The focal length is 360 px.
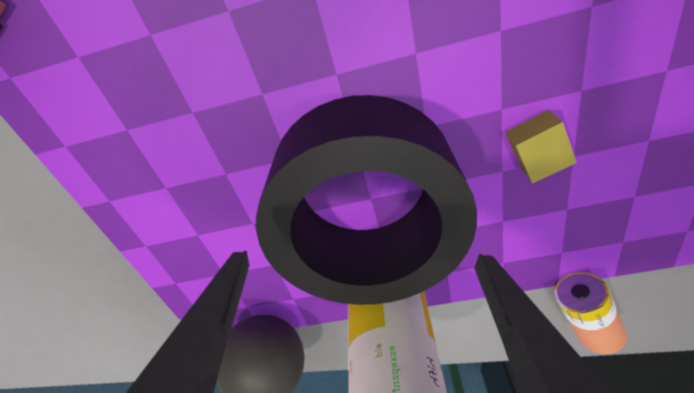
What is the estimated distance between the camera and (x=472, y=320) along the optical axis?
11.82 inches

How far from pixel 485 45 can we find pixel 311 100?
9.0cm

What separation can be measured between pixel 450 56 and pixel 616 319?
0.223m

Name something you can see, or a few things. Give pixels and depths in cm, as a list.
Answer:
- ball (262,357): 24.6 cm
- can (393,348): 19.0 cm
- block (541,146): 18.6 cm
- battery (591,312): 24.1 cm

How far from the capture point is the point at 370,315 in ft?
0.693

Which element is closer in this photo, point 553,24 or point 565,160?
point 553,24

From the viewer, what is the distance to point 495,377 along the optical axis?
1.812 m

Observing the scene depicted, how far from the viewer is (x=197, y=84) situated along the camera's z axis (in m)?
0.184

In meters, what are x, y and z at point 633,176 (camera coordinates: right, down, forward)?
(0.173, -0.012, 0.216)

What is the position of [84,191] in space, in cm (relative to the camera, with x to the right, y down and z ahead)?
(-16.3, -0.3, 22.3)

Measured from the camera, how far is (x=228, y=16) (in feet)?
0.543

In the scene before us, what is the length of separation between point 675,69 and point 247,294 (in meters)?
0.297

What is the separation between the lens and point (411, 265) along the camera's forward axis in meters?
0.200

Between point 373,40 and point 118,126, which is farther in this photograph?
point 118,126

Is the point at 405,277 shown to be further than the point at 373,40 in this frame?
Yes

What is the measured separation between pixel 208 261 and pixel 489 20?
230 mm

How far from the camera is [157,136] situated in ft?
0.659

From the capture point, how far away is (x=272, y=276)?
0.268 m
